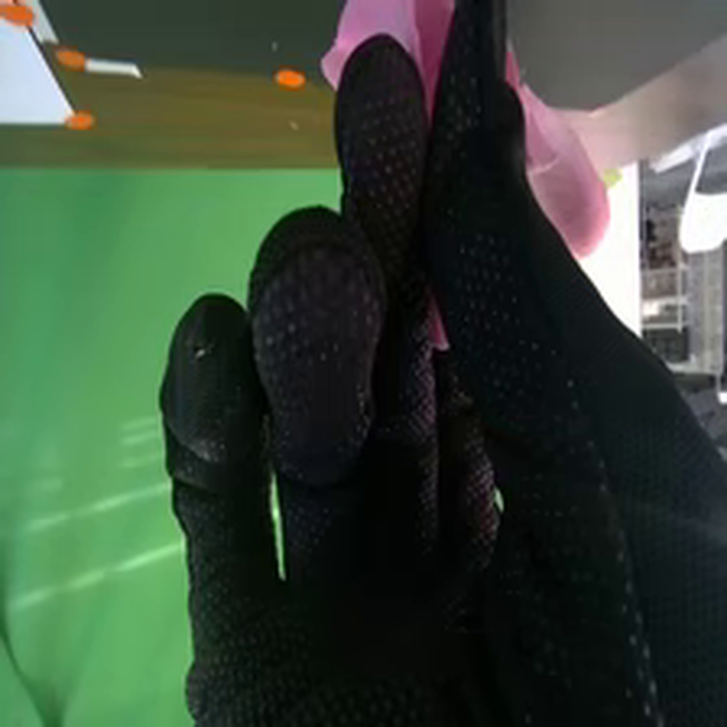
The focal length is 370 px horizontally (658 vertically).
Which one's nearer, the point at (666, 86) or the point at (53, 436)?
the point at (666, 86)
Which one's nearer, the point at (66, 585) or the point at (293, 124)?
the point at (293, 124)
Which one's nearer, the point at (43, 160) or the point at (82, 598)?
the point at (43, 160)
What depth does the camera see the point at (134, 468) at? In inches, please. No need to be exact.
approximately 39 inches
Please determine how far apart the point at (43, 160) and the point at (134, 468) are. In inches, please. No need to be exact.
approximately 34 inches
